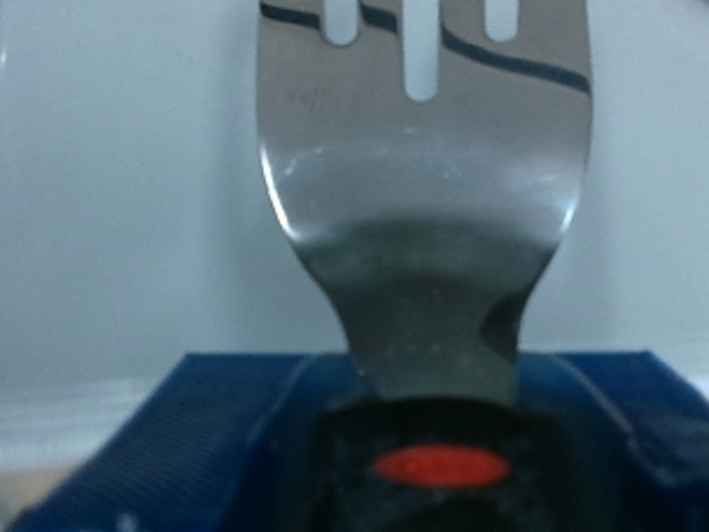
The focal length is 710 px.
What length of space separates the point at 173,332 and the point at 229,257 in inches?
0.82

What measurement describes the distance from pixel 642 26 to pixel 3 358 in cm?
17.8

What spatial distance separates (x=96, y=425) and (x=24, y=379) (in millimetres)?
19

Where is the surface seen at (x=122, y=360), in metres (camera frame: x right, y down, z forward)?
(-0.049, 0.020, 0.152)

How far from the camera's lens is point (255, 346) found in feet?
0.501

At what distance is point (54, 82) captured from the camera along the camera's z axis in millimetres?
187

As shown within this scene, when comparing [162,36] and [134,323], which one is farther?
[162,36]

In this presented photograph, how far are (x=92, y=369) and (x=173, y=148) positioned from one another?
2.28 inches

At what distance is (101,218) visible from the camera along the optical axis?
0.550 feet

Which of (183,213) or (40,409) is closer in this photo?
(40,409)

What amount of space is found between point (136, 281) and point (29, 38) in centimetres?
8.3

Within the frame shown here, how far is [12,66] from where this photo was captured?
0.190m

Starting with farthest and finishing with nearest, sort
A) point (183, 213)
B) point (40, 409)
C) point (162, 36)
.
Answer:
1. point (162, 36)
2. point (183, 213)
3. point (40, 409)

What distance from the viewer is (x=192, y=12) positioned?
0.647 feet

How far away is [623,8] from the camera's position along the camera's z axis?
197 mm

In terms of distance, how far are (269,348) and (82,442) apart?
0.134 ft

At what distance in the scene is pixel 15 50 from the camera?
0.193 m

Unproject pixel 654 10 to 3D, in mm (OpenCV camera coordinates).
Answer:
(82, -70, 197)

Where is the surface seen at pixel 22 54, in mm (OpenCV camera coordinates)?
(-88, -56, 192)

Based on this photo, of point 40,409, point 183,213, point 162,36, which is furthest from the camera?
point 162,36

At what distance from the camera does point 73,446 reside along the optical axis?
144 mm

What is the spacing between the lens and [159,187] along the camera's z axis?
6.75 inches

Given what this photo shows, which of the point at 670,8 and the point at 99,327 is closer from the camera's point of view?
the point at 99,327
